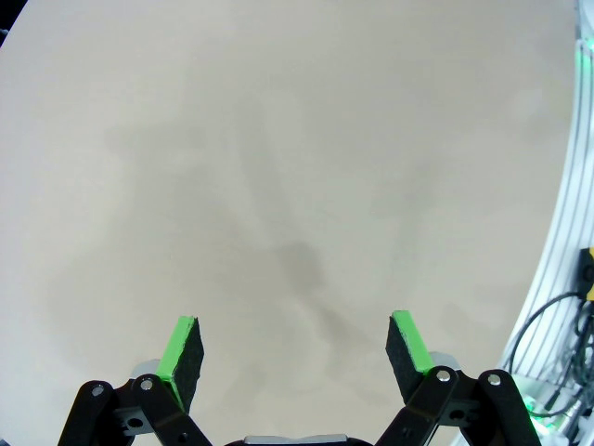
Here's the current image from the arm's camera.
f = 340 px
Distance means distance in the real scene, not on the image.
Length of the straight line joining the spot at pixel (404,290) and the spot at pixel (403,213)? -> 5.8 cm.
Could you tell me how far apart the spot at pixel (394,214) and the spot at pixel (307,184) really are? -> 6.8 cm.
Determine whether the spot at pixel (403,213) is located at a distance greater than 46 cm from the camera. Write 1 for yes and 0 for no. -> 0
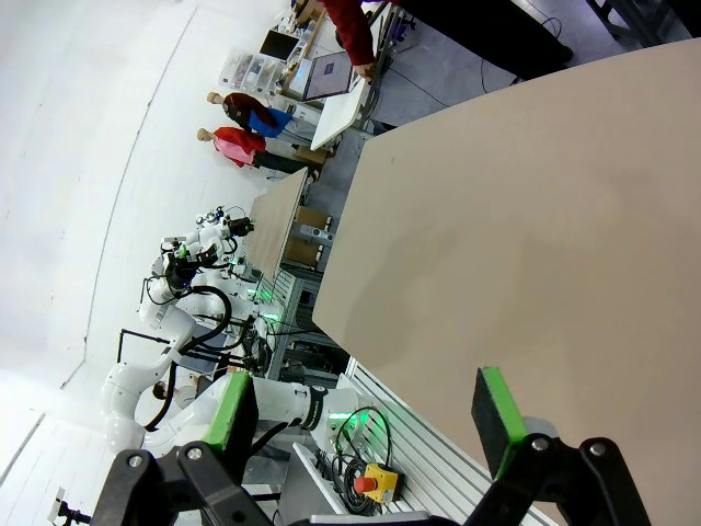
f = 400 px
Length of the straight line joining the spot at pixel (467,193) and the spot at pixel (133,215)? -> 460.8 cm.
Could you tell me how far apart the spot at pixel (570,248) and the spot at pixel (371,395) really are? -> 72.7 cm.
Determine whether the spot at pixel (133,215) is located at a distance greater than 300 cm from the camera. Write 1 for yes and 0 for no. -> 1
